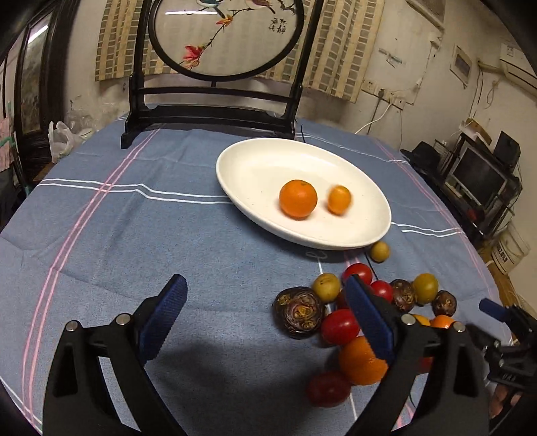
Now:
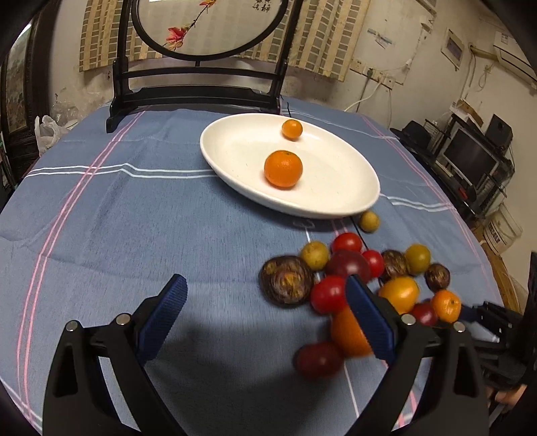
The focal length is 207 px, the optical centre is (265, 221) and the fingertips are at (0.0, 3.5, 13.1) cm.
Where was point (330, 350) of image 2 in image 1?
[338, 379]
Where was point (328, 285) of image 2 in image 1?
[339, 317]
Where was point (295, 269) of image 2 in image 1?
[307, 301]
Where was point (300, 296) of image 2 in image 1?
[311, 327]
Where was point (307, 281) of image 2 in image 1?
[319, 313]
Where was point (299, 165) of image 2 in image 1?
[314, 196]
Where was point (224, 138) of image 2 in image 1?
[240, 163]
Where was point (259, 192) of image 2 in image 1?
[273, 223]
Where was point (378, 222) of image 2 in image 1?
[389, 252]
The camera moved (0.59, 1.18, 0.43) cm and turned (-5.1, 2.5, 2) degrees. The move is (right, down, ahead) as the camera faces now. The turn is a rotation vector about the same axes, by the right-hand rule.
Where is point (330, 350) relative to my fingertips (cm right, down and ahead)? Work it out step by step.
Same point in image 1: (338, 379)
Lens distortion: too large to triangulate
Depth by eye ≈ 11.2 cm
Right of the camera ≈ 4.3 cm
Down from the camera ≈ 8.5 cm
Offset = (right, down, depth) - fingertips = (4.3, 8.5, 11.2) - (0.0, 3.5, 13.1) = (4.3, 5.0, -1.9) cm
Would the fingertips close on that exact spot? no
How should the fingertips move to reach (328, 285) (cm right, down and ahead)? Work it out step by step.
Same point in image 1: (339, 317)
Lens distortion: too large to triangulate
Depth by eye ≈ 13.6 cm
Right of the camera ≈ 4.5 cm
Down from the camera ≈ 4.6 cm
Offset = (right, down, depth) - fingertips = (4.5, 4.6, 13.6) - (0.0, 3.5, 13.1) = (4.5, 1.1, 0.5) cm
Would the fingertips close on that exact spot? maybe
